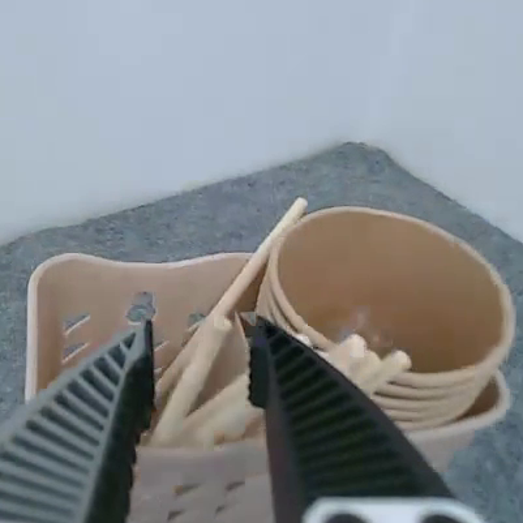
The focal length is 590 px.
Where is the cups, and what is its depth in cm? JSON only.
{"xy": [393, 288], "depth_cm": 22.4}
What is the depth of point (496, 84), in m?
0.550
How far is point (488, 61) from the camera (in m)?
0.549
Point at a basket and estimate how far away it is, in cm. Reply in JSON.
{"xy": [52, 288], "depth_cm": 19.8}
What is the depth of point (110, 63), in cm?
41.4
